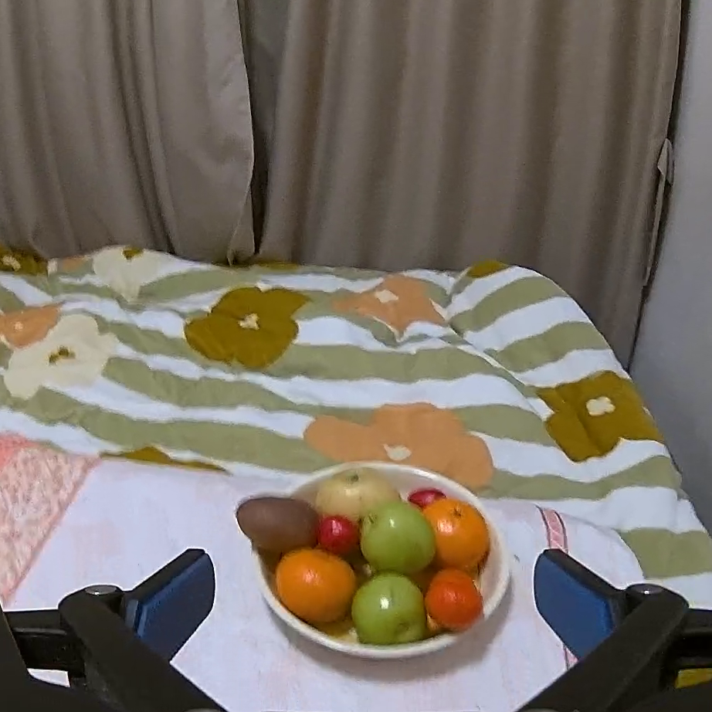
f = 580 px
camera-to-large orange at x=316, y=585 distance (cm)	39
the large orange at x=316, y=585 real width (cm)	6
